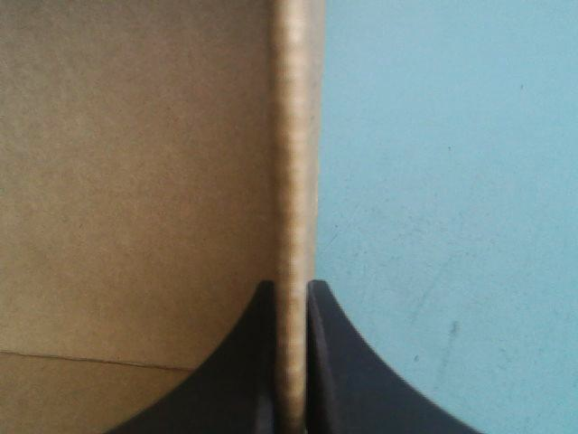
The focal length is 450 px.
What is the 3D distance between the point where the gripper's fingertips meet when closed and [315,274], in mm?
231

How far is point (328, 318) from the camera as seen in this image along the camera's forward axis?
0.098 meters

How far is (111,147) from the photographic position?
0.587 feet

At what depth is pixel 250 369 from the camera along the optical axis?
0.254 ft

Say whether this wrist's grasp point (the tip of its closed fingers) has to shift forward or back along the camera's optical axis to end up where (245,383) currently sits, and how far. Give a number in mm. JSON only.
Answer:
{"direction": "back", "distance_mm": 50}

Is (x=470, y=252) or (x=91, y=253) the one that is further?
(x=470, y=252)

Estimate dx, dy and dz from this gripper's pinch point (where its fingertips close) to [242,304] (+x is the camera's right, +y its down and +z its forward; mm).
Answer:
(-20, 12, 62)

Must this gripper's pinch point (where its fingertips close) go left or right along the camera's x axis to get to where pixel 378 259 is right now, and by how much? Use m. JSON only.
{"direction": "right", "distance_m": 0.071}

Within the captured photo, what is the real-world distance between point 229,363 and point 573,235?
373 mm

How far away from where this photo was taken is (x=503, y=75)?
1.287ft

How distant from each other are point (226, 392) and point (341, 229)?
0.294 metres

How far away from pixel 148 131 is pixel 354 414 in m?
0.140

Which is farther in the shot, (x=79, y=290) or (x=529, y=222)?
(x=529, y=222)

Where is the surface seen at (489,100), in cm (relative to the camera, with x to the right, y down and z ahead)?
(17.4, -8.2, 38.7)

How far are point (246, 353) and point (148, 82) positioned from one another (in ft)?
0.400

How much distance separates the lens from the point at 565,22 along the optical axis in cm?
40.4

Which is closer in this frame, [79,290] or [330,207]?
[79,290]

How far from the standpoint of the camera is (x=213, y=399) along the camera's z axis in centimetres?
6.8

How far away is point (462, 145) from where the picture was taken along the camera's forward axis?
37.8 centimetres

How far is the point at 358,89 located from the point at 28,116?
0.272 m

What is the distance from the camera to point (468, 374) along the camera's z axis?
0.339 m

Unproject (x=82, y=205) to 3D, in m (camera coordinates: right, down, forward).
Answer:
(-0.085, 0.004, 0.187)

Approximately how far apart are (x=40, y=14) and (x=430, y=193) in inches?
11.70

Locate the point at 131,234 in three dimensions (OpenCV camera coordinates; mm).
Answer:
(-65, 16, 187)

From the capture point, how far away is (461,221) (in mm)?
364
